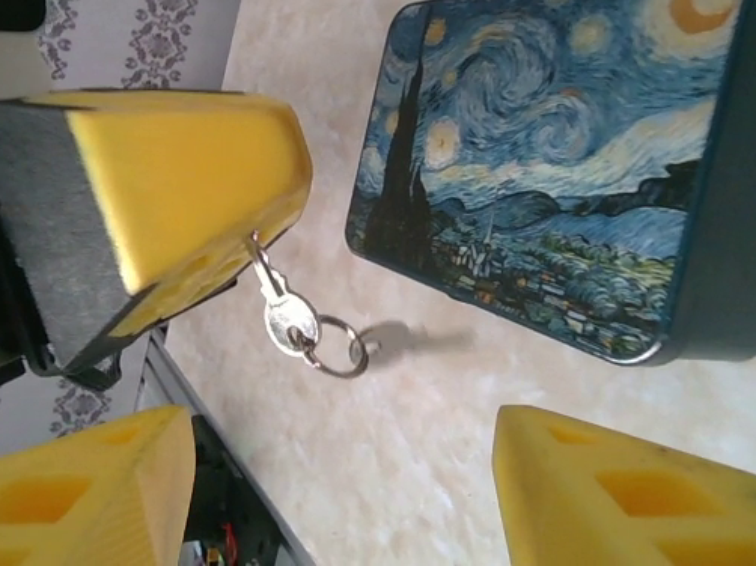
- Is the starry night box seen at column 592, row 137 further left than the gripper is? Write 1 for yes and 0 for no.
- 0
